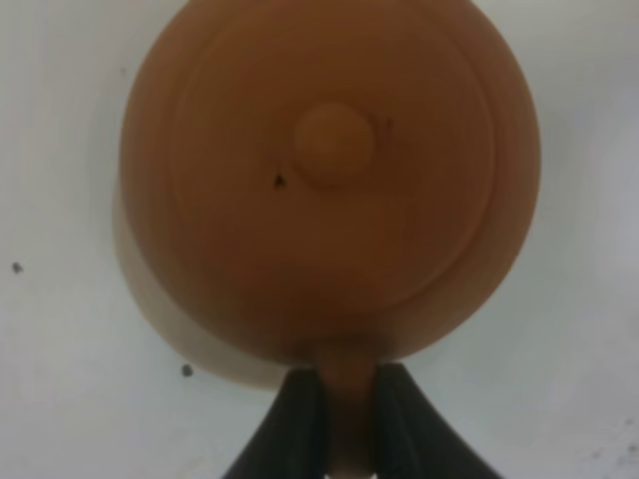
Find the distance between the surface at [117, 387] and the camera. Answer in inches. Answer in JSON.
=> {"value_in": 7}
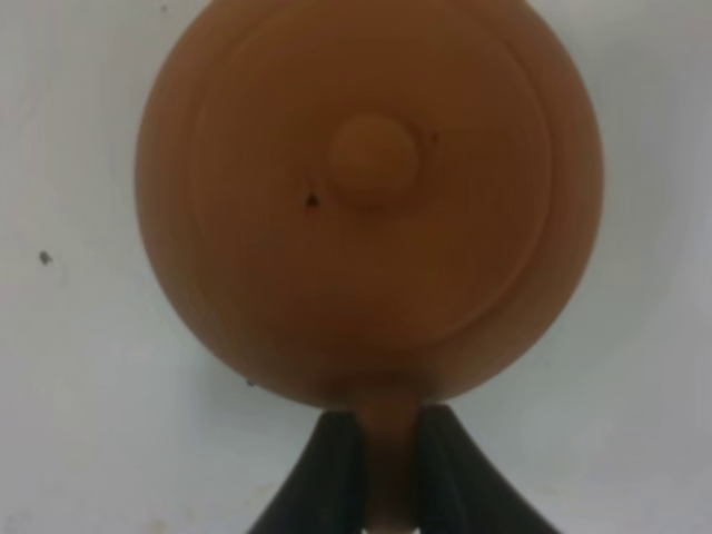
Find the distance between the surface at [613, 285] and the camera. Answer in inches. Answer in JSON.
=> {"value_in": 7}
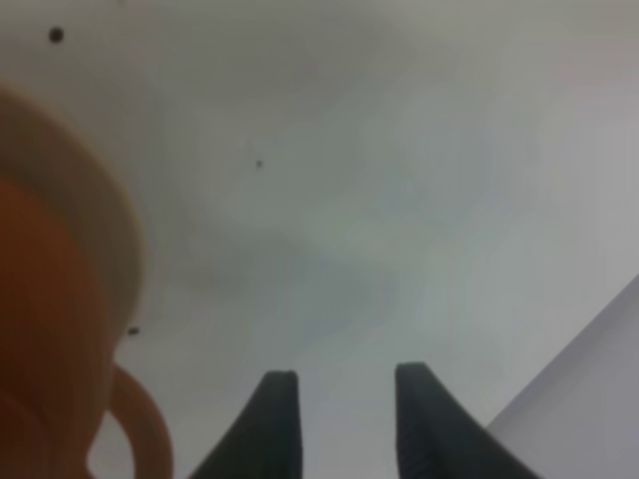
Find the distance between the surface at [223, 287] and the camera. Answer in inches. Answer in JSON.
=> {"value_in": 7}
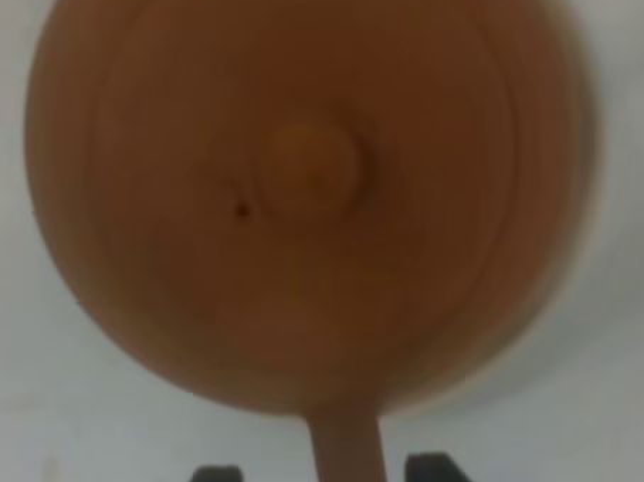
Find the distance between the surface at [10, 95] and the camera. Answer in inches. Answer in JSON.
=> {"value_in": 7}
